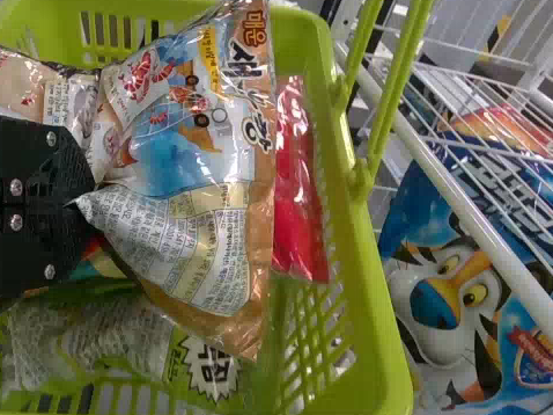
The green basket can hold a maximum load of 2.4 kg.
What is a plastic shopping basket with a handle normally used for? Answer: It is used to carry items while shopping.
In the actual world, the silver-brown bag at (196, 159) is how far from pixel (445, 220)? (in mm) Just the number. Answer: 333
Can you tell how far pixel (13, 197) is from the camera? (in mm) Just the number. Answer: 135
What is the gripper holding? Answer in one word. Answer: Bag
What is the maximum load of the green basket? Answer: The green basket's maximum load is 2.4 kg.
Work out how far pixel (533, 206) is from the camera's viewpoint. (in mm) Just the number. Answer: 406
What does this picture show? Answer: A black gripper holds a shiny snack bag over a green basket containing other packages, with a blue cartoon tiger package beside a white wire rack on the right.
